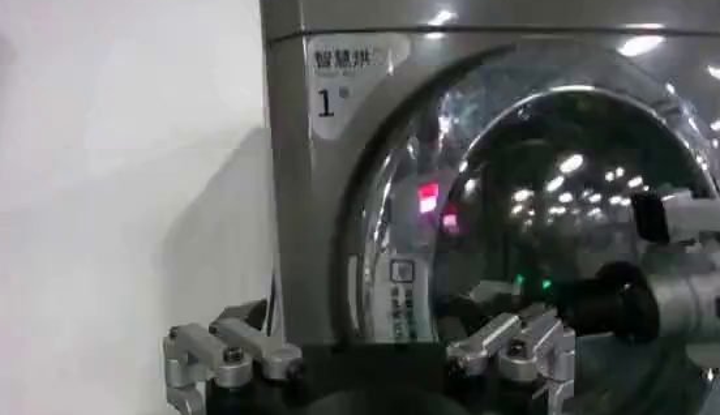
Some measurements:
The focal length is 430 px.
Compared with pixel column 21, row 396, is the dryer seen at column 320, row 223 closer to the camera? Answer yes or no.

Yes

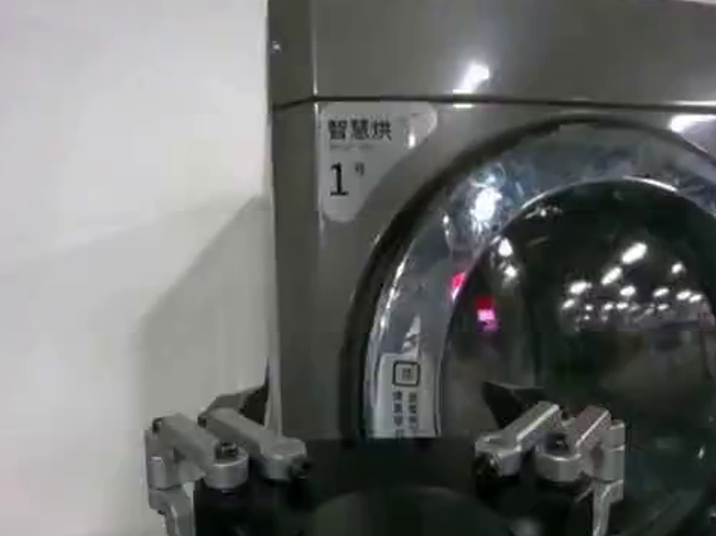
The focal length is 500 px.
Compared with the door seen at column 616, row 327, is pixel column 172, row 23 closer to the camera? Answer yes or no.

No

